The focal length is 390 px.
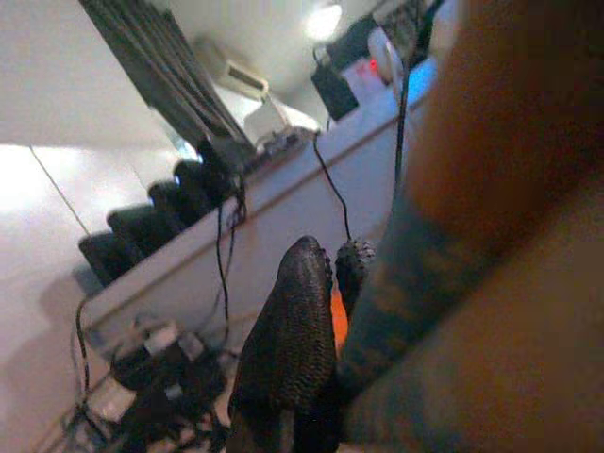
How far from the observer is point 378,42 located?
0.48 metres

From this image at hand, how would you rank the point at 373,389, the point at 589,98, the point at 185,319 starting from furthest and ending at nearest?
the point at 185,319 → the point at 373,389 → the point at 589,98

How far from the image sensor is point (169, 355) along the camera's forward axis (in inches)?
20.94

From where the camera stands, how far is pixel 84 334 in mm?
667

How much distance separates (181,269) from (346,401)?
0.58 m

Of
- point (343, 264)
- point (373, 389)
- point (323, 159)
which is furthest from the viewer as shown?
point (323, 159)

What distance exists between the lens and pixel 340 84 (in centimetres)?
53.8

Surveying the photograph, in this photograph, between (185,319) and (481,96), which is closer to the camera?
(481,96)

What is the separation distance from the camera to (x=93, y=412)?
48.4 cm

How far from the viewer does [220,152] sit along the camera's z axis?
59.1 cm

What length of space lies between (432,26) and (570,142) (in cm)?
47.1

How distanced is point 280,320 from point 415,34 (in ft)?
1.60

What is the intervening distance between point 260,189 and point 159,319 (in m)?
0.29

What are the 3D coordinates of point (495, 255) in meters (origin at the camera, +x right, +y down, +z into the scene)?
(0.022, 0.003, 0.043)

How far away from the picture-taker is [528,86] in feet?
0.13

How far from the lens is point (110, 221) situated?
0.66 meters

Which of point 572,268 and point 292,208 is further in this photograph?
point 292,208

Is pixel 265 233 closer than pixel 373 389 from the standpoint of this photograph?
No

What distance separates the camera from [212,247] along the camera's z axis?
57.6 cm

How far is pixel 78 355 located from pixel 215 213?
35.6 centimetres

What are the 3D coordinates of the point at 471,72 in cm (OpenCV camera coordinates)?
(1.8, -1.6, 4.1)

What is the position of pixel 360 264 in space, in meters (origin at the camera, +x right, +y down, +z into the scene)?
(0.012, 0.009, 0.083)

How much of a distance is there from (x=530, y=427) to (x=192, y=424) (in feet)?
1.74
